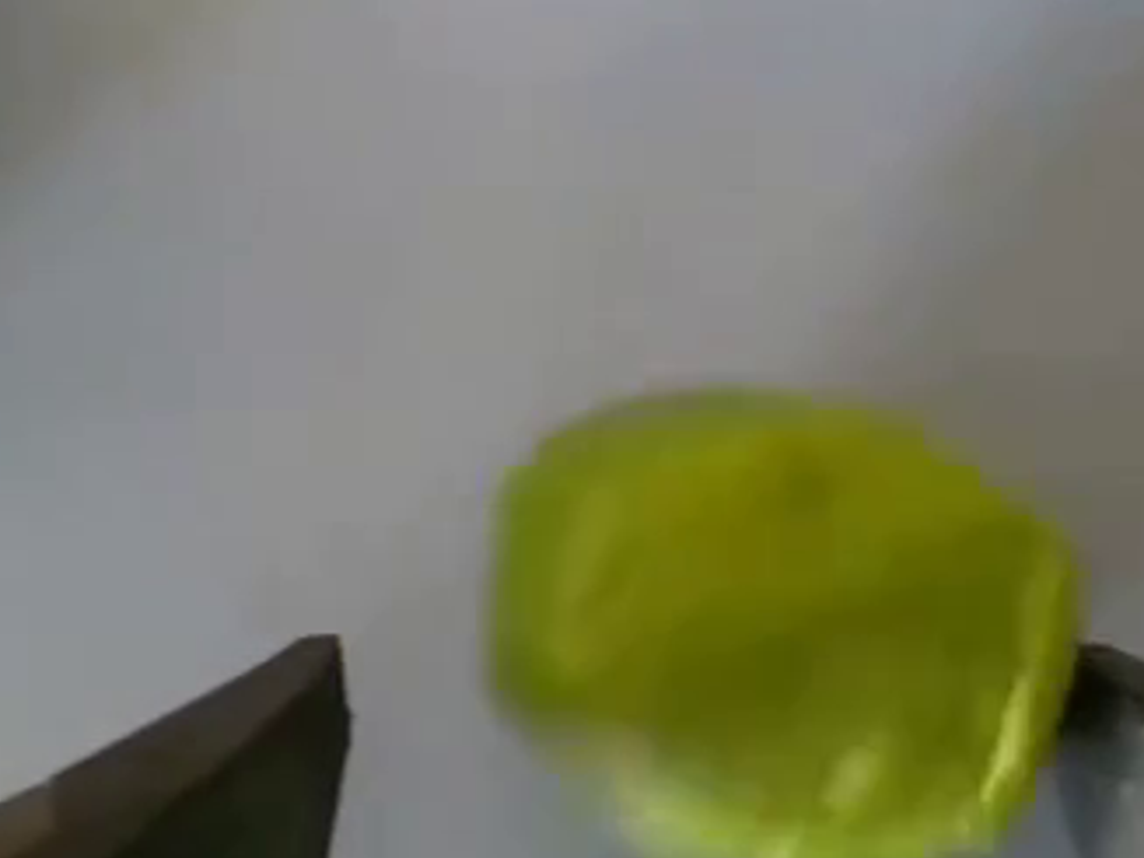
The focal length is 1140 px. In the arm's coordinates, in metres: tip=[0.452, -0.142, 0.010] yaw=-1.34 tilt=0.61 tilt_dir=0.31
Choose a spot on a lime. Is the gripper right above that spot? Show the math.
Lime: at (781, 639)
Spot straight below the gripper: (702, 689)
Gap right in the image ≈ 0.006 m
Gap up in the image ≈ 0.002 m
Image right, in the arm's axes = (cos(yaw), sin(yaw)) = (cos(-1.34), sin(-1.34)) = (0.229, -0.973)
Image up, in the arm's axes = (-sin(yaw), cos(yaw)) = (0.973, 0.229)
Move = gap right × image right + gap up × image up = 0.006 × (0.229, -0.973) + 0.002 × (0.973, 0.229) = (0.003, -0.005) m
Goal = tip + move = (0.452, -0.142) + (0.003, -0.005) = (0.455, -0.147) m
Distance to move = √(0.003² + (-0.005)²) = 0.006 m
Lined up (within 0.02 m)? 0.006 < 0.02, so yes
